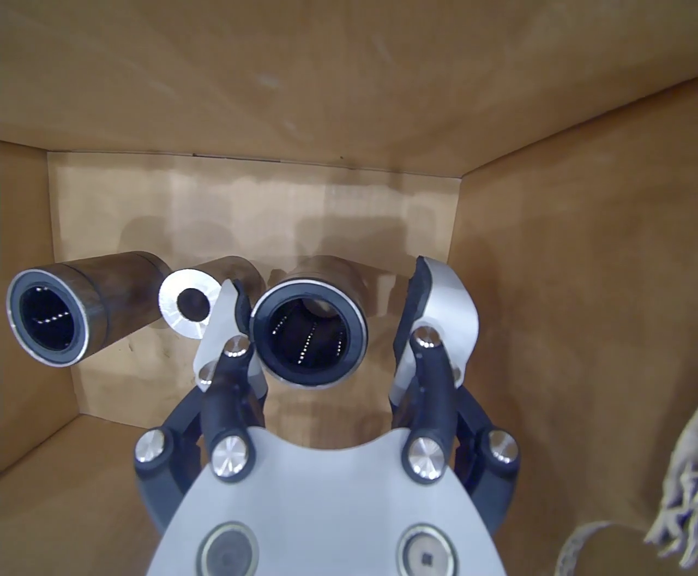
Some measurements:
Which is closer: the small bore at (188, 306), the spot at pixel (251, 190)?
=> small bore at (188, 306)
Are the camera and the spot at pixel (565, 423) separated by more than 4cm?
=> Yes.
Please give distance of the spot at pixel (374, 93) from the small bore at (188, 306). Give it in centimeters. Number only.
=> 12.9
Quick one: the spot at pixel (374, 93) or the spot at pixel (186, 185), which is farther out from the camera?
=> spot at pixel (186, 185)
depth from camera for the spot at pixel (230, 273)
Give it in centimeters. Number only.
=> 14.6
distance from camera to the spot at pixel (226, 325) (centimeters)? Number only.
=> 9.6
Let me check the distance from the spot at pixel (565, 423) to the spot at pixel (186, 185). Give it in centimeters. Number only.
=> 21.8
